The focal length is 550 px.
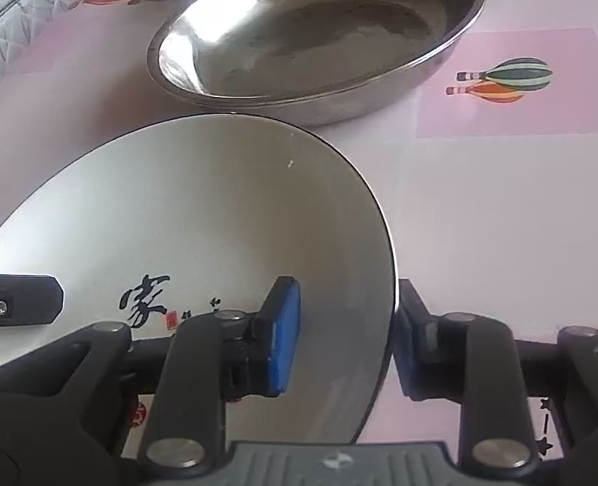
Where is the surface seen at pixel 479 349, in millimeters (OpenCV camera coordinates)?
(29, 18, 86)

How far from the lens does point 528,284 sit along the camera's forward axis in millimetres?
183

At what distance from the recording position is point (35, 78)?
413 mm

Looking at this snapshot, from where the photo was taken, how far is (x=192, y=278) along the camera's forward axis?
19.2 centimetres

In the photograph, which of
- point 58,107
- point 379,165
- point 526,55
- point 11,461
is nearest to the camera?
point 11,461

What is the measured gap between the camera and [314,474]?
0.190ft

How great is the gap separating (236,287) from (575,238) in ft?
0.407

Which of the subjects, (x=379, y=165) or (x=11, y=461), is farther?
(x=379, y=165)

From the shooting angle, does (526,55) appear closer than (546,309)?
No

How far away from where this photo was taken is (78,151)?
0.319 meters

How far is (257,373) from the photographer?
10.0 cm

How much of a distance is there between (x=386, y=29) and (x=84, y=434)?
12.16 inches

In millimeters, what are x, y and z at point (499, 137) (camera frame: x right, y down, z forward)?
(90, -46, 235)

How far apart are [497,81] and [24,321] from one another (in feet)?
0.794

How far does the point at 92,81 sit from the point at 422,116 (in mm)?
253

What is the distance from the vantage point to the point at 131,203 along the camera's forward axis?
0.681ft

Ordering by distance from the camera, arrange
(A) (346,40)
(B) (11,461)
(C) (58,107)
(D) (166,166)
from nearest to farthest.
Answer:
(B) (11,461), (D) (166,166), (A) (346,40), (C) (58,107)

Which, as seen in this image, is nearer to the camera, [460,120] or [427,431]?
[427,431]

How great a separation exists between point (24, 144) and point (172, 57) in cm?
12.6

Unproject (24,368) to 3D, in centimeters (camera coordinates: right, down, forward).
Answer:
(-4.3, 2.1, 7.8)

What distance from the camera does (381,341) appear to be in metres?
0.128

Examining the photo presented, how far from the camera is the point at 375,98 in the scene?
24.7 centimetres

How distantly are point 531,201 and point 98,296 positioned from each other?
17.1 cm
